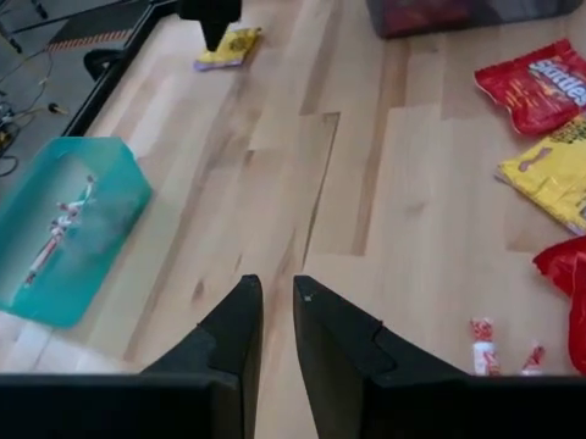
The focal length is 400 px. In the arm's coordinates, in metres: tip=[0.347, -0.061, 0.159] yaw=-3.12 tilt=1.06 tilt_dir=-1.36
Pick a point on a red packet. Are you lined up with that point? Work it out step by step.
Red packet: pixel (548, 85)
Where the gripper would land if lowered straight down: (353, 421)
Gap right in the image ≈ 0.187 m
Gap up in the image ≈ 0.213 m
Image right, in the arm's axes = (cos(yaw), sin(yaw)) = (cos(-3.12), sin(-3.12)) = (-1.000, -0.022)
Image up, in the arm's axes = (-sin(yaw), cos(yaw)) = (0.022, -1.000)
Move = gap right × image right + gap up × image up = 0.187 × (-1.000, -0.022) + 0.213 × (0.022, -1.000) = (-0.182, -0.217) m
Goal = tip + move = (0.347, -0.061) + (-0.182, -0.217) = (0.165, -0.278) m
Distance to move = √((-0.182)² + (-0.217)²) = 0.283 m
Lined up (within 0.02 m)? 0.283 ≥ 0.02, so no
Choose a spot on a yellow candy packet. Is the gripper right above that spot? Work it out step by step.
Yellow candy packet: pixel (570, 171)
Where the gripper would land if lowered straight down: (353, 421)
Gap right in the image ≈ 0.162 m
Gap up in the image ≈ 0.127 m
Image right, in the arm's axes = (cos(yaw), sin(yaw)) = (cos(-3.12), sin(-3.12)) = (-1.000, -0.022)
Image up, in the arm's axes = (-sin(yaw), cos(yaw)) = (0.022, -1.000)
Move = gap right × image right + gap up × image up = 0.162 × (-1.000, -0.022) + 0.127 × (0.022, -1.000) = (-0.159, -0.131) m
Goal = tip + move = (0.347, -0.061) + (-0.159, -0.131) = (0.188, -0.192) m
Distance to move = √((-0.159)² + (-0.131)²) = 0.206 m
Lined up (within 0.02 m)? 0.206 ≥ 0.02, so no
